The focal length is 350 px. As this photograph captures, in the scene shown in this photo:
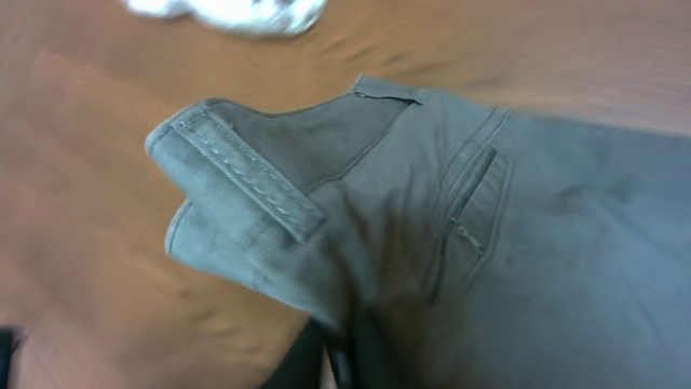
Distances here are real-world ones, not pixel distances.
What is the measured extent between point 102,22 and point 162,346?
0.45 m

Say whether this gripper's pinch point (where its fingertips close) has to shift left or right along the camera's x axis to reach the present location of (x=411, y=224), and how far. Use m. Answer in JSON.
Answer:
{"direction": "right", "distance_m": 0.054}

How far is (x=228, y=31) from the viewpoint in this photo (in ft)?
1.28

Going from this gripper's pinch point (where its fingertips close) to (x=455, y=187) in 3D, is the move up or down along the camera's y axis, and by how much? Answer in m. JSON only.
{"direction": "up", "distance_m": 0.039}

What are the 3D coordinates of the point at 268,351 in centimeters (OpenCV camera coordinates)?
(-1.5, 3.1, 6.9)

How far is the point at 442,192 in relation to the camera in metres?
0.27

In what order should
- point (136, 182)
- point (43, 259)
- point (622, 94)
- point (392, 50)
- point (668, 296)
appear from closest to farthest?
point (668, 296) < point (622, 94) < point (392, 50) < point (136, 182) < point (43, 259)

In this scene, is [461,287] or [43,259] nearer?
[461,287]

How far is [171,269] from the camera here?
0.36 meters

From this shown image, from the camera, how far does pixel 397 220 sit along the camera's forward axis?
27.5 cm

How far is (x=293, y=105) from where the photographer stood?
33.8 centimetres

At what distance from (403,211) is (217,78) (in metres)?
0.26

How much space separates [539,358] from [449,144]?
6.20 inches

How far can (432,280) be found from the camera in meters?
0.26

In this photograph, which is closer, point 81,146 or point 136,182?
point 136,182

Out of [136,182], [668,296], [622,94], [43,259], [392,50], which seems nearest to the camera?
[668,296]

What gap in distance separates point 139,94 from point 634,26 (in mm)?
492

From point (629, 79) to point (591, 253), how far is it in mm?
121

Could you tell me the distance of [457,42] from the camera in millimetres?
285

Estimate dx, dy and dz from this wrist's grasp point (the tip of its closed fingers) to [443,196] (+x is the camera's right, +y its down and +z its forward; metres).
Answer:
(0.076, -0.032, 0.169)

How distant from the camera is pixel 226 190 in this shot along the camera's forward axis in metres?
0.16

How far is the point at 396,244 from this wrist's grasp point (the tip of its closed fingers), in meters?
0.18

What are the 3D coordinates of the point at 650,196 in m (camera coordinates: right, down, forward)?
(0.190, 0.002, 0.214)

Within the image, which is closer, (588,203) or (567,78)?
(588,203)

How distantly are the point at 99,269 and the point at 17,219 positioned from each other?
20.1 cm

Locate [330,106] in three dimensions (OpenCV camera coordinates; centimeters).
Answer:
(-1.1, -7.9, 31.9)

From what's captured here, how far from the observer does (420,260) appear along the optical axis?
264 mm
